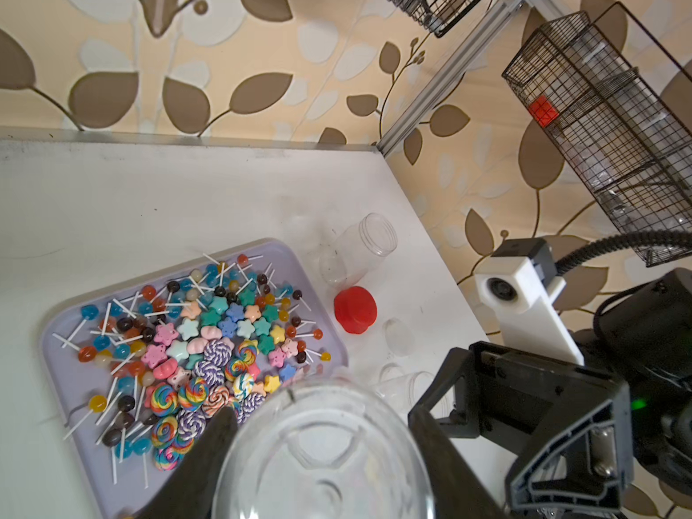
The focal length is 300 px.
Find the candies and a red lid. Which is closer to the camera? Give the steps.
Candies: pixel (198, 348), depth ~ 34.0 cm
Red lid: pixel (355, 310), depth ~ 47.5 cm
Compare the depths: 34.0 < 47.5
Closer: candies
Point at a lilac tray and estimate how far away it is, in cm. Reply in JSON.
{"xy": [74, 381], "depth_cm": 28.3}
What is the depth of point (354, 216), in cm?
62.9
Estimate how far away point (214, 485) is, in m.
0.069
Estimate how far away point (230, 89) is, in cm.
47.9
